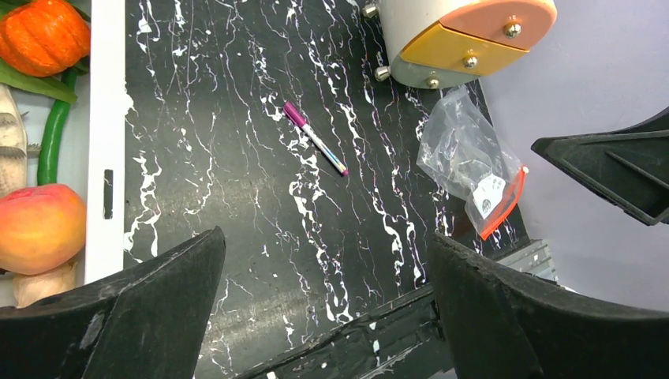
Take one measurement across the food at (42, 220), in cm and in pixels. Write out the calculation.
True size ≈ 7.3 cm
Endpoints: (42, 185), (42, 272)
Size in pixels = 272 − 185 = 87 px
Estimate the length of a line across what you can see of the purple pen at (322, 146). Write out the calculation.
True size ≈ 14.2 cm
Endpoints: (284, 104), (347, 175)
Size in pixels = √((347 − 284)² + (175 − 104)²) = 95 px
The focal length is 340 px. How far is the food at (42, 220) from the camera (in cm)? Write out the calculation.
Distance from the camera = focal length × true size / size in pixels = 340 × 7.3 / 87 = 28.5 cm
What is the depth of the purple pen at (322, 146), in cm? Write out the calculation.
Distance from the camera = focal length × true size / size in pixels = 340 × 14.2 / 95 = 50.8 cm
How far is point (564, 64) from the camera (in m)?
0.67
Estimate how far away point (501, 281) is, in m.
0.09
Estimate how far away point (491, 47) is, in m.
0.52
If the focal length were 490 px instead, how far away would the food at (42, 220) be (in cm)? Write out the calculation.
Distance from the camera = focal length × true size / size in pixels = 490 × 7.3 / 87 = 41.1 cm
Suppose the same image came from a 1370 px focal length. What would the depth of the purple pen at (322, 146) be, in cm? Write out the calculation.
Distance from the camera = focal length × true size / size in pixels = 1370 × 14.2 / 95 = 204.8 cm
